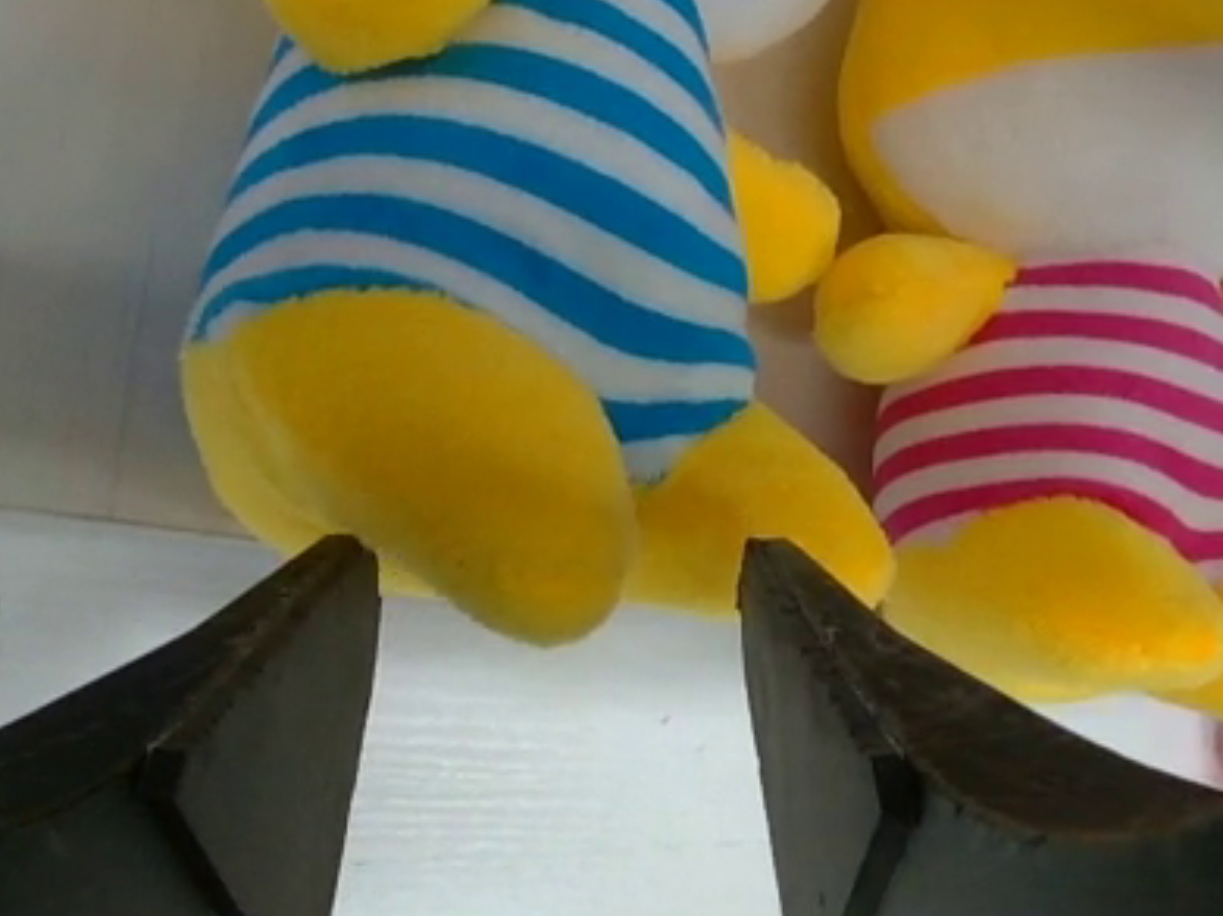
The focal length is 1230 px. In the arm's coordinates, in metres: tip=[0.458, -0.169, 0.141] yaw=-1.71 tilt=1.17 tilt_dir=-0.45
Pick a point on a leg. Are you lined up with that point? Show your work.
Leg: pixel (433, 439)
Where the gripper would land, going straight down: (558, 559)
Error right in the picture ≈ -0.020 m
Error up in the picture ≈ 0.011 m
Picture right, in the arm's axes = (cos(yaw), sin(yaw)) = (cos(-1.71), sin(-1.71)) = (-0.139, -0.990)
Picture up, in the arm's axes = (-sin(yaw), cos(yaw)) = (0.990, -0.139)
Move = error right * picture right + error up * picture up = -0.020 * (-0.139, -0.990) + 0.011 * (0.990, -0.139) = (0.014, 0.018) m
New position = tip + move = (0.458, -0.169) + (0.014, 0.018) = (0.472, -0.151) m
Length of the move = sqrt(0.014^2 + 0.018^2) = 0.023 m
Lined up (within 0.02 m)? 0.023 >= 0.02, so no
